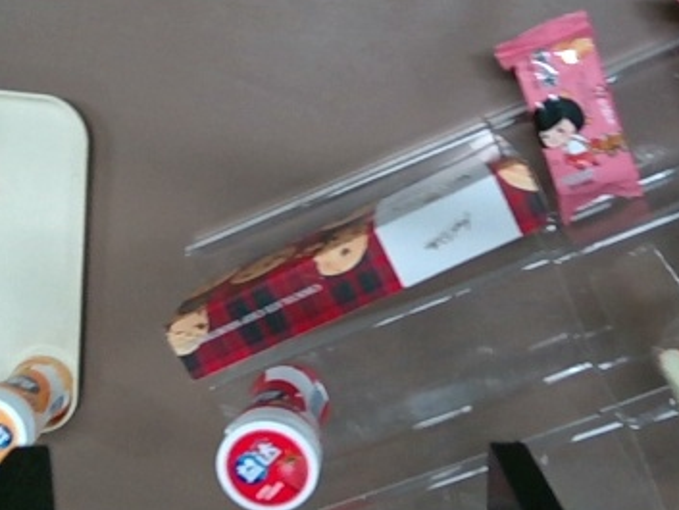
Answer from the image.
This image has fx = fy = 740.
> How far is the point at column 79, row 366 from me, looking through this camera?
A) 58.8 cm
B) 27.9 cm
A
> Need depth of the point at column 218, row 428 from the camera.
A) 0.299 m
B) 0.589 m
B
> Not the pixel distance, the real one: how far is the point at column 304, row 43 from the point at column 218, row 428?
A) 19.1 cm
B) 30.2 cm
B
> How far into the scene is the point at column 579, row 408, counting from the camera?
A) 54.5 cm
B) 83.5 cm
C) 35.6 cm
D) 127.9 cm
A
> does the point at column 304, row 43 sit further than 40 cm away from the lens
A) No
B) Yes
B
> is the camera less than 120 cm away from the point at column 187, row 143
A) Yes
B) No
A
